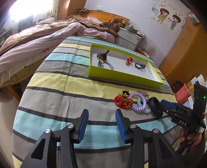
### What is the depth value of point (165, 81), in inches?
13.6 in

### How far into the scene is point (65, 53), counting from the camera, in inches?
8.9 in

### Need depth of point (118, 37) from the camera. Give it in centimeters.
112.9 cm

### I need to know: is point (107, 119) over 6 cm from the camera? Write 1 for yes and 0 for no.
1

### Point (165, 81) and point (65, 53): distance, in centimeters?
50.2 cm

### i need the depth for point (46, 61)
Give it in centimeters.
17.7 cm

